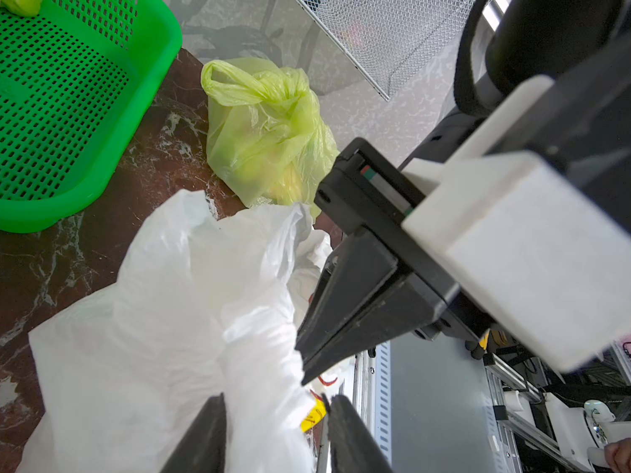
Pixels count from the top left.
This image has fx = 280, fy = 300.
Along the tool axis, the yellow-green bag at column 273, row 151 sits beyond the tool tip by 37 centimetres.
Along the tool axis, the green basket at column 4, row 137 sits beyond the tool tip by 25 centimetres.
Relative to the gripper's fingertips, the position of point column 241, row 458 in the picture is lower.
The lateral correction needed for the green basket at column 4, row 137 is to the left.
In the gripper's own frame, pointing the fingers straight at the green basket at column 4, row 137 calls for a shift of 29 centimetres to the left and 5 centimetres up.
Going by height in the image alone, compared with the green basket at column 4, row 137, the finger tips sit lower.
